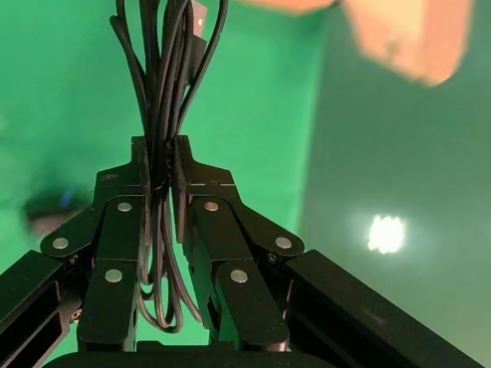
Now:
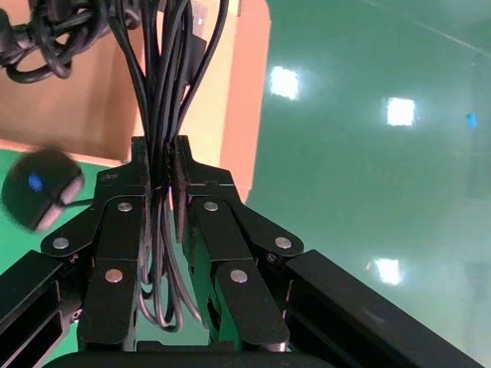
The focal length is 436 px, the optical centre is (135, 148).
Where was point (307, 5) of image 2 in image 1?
out of view
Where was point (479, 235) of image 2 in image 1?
out of view
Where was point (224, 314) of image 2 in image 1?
on the gripper
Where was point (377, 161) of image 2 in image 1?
out of view
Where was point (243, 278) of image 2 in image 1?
on the gripper
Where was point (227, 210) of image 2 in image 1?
on the gripper
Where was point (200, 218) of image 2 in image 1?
on the gripper
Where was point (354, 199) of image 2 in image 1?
out of view
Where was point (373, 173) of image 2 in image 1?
out of view
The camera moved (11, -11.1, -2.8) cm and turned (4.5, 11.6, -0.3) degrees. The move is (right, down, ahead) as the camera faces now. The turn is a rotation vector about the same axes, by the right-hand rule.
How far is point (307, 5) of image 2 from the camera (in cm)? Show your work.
In image 1: out of view, so can't triangulate
Depth by eye ≈ 63.9 cm
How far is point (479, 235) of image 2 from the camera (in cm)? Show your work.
In image 1: out of view, so can't triangulate
Depth by eye ≈ 86.3 cm
